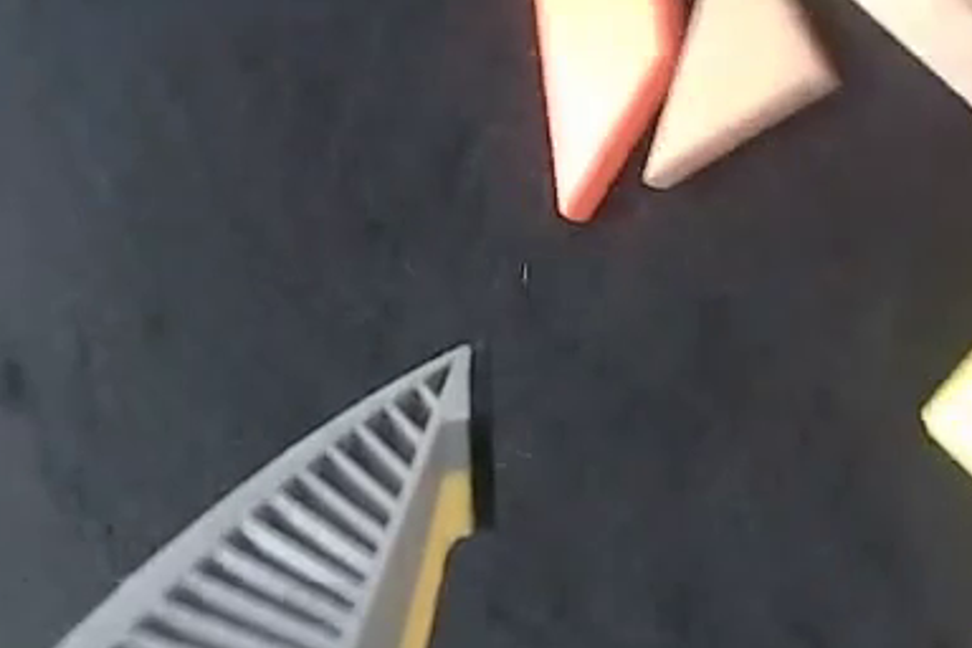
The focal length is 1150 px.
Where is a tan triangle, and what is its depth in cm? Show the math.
Pixel: (750, 67)
Endpoints: (683, 42), (833, 88)
Apparent size = √((833 − 683)² + (88 − 42)²) = 157 px
Actual size ≈ 2.6 cm
Distance = focal length × actual size / apparent size = 1150 × 2.6 / 157 = 19.0 cm
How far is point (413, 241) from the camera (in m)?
0.241
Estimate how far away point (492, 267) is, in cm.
22.8
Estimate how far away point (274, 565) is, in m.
0.093
